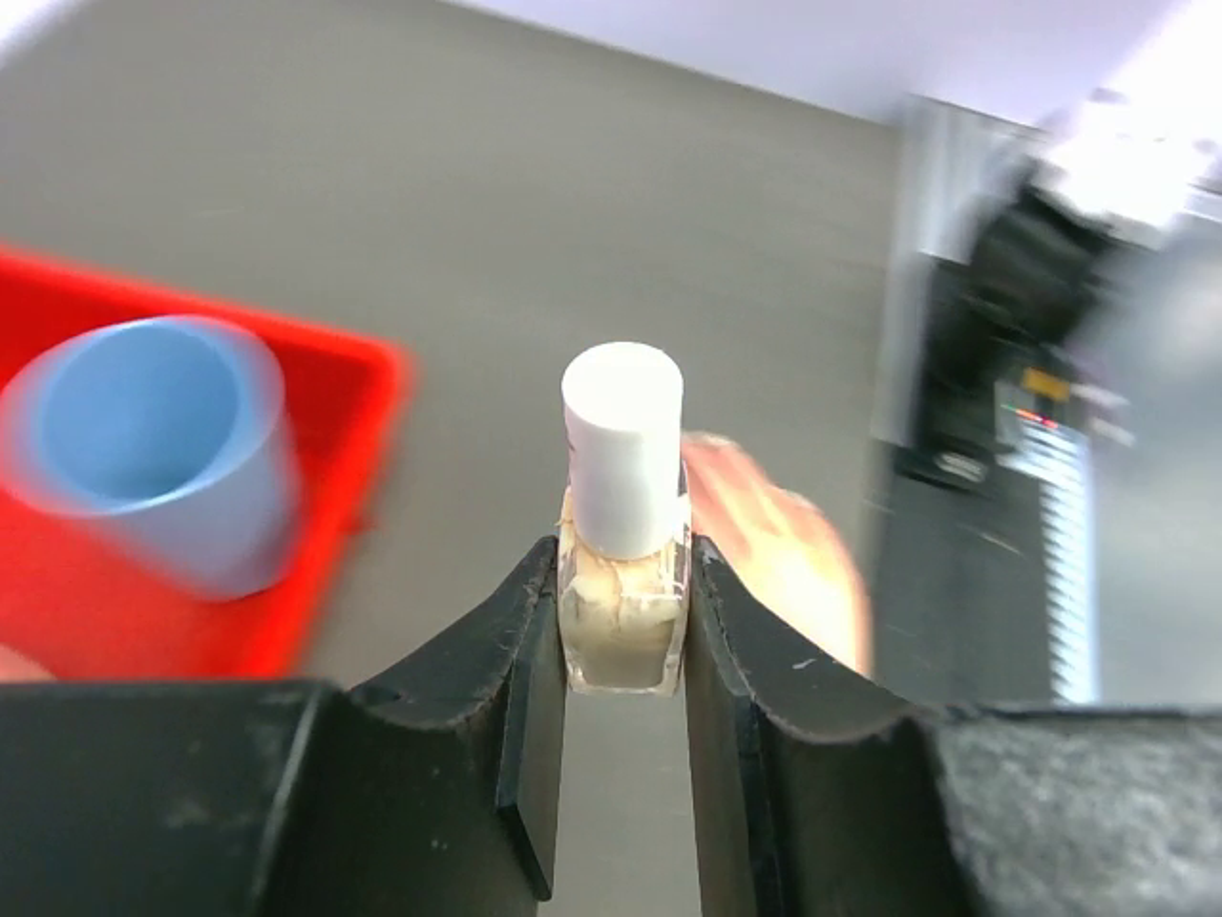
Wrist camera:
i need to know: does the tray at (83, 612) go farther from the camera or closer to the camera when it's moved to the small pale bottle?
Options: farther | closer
closer

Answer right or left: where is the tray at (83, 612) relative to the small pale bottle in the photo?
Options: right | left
left

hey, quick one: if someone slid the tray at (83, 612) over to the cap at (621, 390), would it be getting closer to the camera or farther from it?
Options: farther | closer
closer

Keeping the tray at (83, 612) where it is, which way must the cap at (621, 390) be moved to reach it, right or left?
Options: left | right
left

